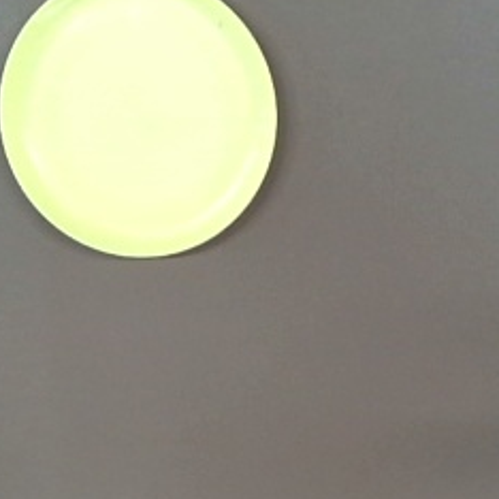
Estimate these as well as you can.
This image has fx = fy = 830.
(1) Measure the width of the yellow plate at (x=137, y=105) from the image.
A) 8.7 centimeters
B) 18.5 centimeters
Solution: B
